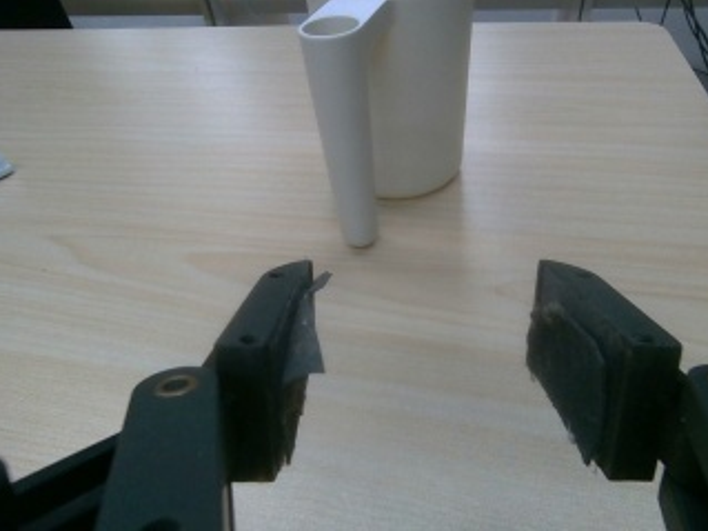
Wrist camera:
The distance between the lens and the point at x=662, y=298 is 18.7 cm.
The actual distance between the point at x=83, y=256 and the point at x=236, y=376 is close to 21.7 cm.
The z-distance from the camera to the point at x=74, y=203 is 28.9 cm.
